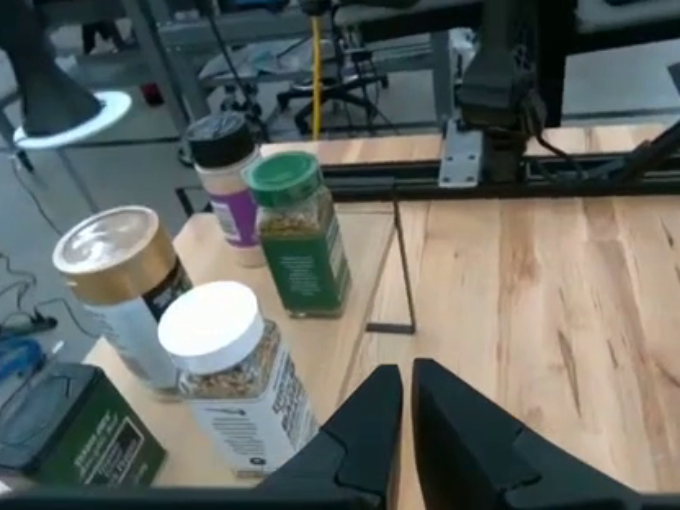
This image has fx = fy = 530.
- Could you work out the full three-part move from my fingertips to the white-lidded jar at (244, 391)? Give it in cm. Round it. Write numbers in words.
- left by six centimetres, down by six centimetres, forward by eleven centimetres
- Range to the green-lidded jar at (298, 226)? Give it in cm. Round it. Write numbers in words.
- thirty-two centimetres
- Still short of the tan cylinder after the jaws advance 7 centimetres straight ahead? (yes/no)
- yes
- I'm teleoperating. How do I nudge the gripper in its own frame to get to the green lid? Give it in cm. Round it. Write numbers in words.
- left by five centimetres, up by two centimetres, forward by twenty-two centimetres
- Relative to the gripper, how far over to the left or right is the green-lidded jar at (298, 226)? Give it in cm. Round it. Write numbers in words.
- left by five centimetres
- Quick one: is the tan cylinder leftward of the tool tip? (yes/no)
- yes
